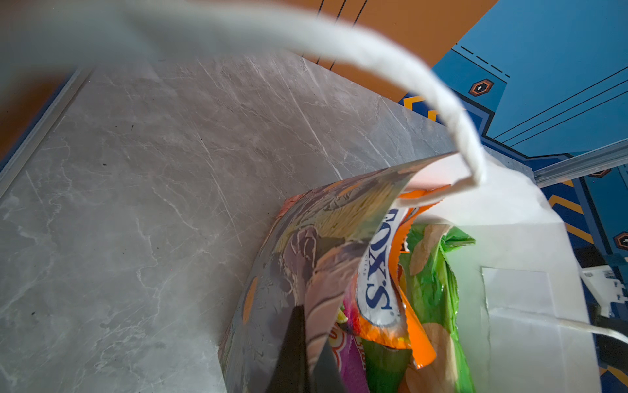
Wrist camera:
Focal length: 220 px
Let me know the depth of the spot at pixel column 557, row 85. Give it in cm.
50.7 centimeters
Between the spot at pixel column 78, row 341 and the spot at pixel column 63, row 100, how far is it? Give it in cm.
29.7 centimeters
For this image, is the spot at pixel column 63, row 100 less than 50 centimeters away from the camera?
yes
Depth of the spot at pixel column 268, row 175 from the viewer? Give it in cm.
37.8 centimeters
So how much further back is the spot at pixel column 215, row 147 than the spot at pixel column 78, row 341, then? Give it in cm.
12.4 centimeters
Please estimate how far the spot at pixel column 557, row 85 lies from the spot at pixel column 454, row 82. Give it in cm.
22.6 centimeters
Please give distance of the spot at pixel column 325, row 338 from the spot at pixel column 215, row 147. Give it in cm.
35.0 centimeters
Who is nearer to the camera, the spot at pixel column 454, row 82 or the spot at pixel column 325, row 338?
the spot at pixel column 325, row 338
